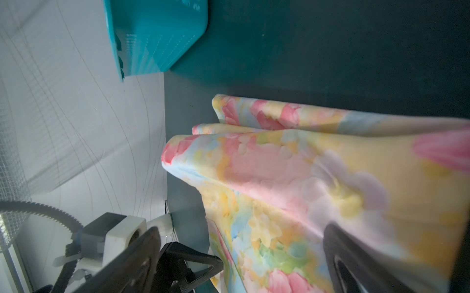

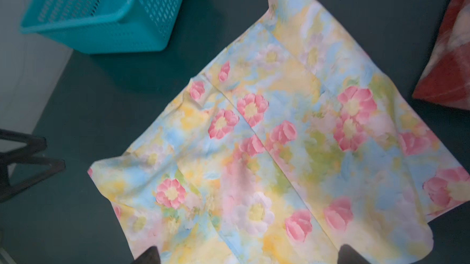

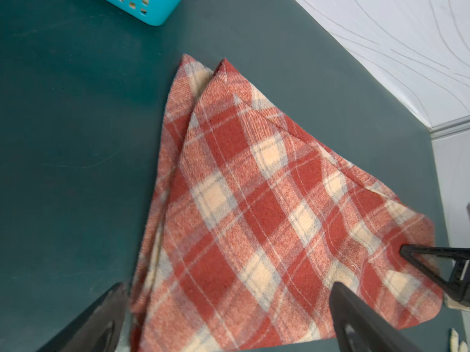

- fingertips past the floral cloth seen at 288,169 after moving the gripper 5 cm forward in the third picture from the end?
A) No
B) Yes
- B) Yes
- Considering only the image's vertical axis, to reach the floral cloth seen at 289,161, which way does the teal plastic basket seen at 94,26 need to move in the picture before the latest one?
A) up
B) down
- B) down
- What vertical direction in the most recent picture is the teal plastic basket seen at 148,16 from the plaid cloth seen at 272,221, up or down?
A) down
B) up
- B) up
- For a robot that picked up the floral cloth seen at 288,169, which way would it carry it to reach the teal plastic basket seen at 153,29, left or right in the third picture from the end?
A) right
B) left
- B) left
